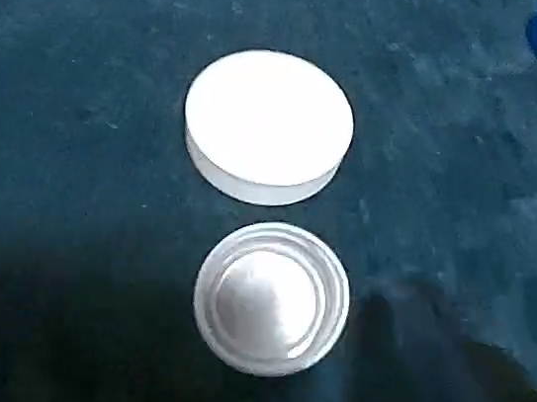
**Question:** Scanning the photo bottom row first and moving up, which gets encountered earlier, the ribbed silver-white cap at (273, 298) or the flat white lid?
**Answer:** the ribbed silver-white cap

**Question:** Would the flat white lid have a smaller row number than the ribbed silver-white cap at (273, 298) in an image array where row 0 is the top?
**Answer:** yes

